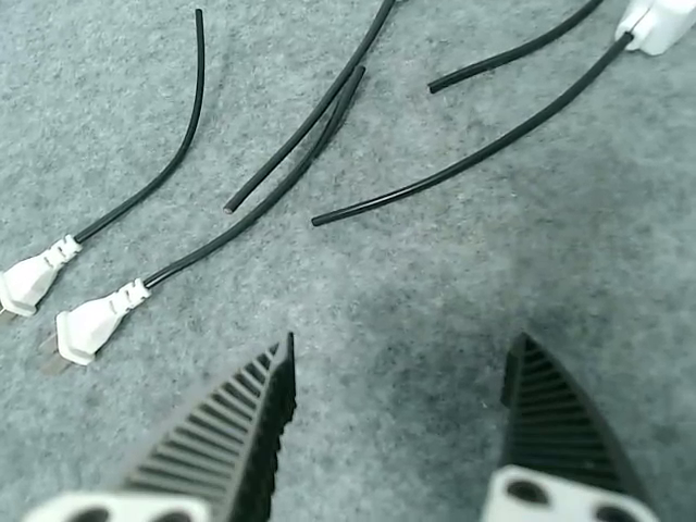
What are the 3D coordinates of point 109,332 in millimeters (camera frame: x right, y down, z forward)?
(-93, 27, 194)

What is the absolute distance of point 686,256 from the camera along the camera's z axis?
0.157 meters

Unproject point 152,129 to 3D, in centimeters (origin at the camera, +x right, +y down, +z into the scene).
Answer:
(-9.3, -6.4, 23.6)

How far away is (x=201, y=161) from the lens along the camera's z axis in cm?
22.1

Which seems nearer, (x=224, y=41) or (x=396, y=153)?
(x=396, y=153)

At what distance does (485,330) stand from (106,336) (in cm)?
14.5

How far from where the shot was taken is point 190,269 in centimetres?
20.0

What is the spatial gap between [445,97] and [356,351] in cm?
11.1

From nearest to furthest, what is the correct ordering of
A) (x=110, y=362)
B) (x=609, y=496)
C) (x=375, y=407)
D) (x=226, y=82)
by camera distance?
1. (x=609, y=496)
2. (x=375, y=407)
3. (x=110, y=362)
4. (x=226, y=82)

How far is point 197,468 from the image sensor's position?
0.084 m

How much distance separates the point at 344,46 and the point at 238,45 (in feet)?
0.182

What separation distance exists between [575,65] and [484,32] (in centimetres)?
4.2

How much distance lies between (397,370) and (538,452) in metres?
0.081

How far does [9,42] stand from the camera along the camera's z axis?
0.964 feet

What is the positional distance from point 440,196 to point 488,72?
0.197ft

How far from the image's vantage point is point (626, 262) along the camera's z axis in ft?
0.526

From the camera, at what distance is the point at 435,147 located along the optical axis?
0.638 feet

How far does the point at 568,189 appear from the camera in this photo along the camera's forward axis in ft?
0.571

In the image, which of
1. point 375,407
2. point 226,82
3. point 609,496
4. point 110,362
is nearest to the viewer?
point 609,496

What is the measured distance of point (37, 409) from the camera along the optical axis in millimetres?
192

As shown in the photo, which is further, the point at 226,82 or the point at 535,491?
the point at 226,82

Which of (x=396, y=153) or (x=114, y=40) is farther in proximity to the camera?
(x=114, y=40)

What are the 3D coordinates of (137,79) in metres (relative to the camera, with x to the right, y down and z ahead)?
(-0.107, -0.094, 0.252)
